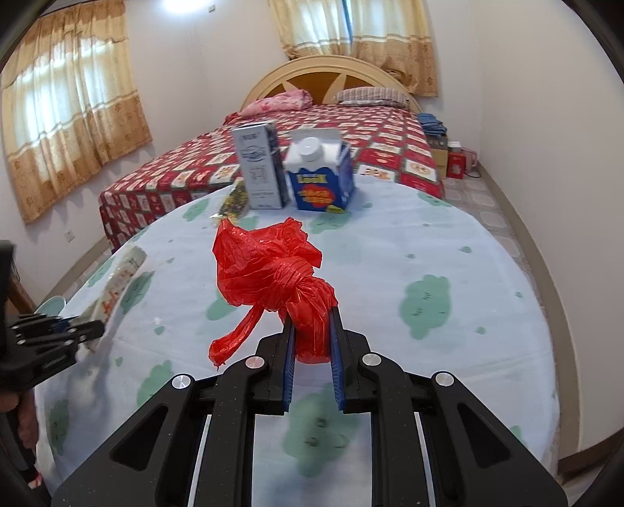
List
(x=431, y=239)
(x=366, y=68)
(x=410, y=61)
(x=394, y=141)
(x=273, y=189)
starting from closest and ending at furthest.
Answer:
(x=431, y=239) < (x=273, y=189) < (x=394, y=141) < (x=410, y=61) < (x=366, y=68)

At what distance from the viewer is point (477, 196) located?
1510mm

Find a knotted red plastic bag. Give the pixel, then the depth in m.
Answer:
(273, 269), 0.117 m

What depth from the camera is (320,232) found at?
11.27 inches

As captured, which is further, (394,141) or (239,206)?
(394,141)

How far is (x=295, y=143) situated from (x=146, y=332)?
288mm

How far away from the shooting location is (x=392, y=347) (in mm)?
159

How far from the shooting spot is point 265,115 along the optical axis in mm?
1809

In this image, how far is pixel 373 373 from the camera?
70 millimetres

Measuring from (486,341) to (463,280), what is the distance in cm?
6.6

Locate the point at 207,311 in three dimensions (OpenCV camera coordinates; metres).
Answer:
(-0.097, 0.054, 0.214)

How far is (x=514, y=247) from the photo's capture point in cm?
103.0

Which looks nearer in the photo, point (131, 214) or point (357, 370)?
point (357, 370)

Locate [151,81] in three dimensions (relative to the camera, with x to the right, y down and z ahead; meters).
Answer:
(-1.666, -1.854, 1.630)

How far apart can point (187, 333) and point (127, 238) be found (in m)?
1.338

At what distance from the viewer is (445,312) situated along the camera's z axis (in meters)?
0.169

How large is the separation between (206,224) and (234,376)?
0.327 metres

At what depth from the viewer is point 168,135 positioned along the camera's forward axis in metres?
2.102
